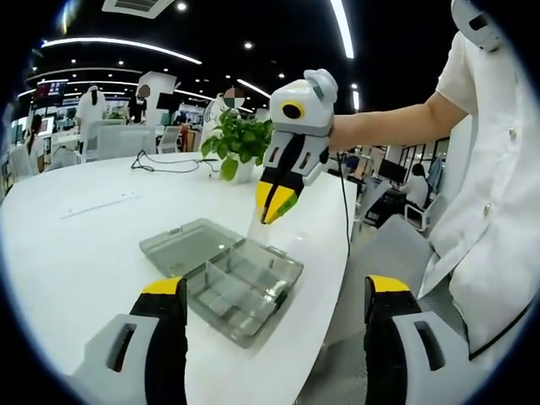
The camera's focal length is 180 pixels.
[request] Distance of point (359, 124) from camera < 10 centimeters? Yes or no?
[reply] no
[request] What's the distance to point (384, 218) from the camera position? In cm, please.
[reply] approx. 254.1 centimeters
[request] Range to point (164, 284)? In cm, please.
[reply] approx. 8.3 centimeters
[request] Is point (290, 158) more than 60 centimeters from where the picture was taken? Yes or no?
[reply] no
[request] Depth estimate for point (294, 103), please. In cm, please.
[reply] approx. 17.6 centimeters
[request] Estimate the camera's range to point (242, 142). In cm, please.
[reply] approx. 66.3 centimeters
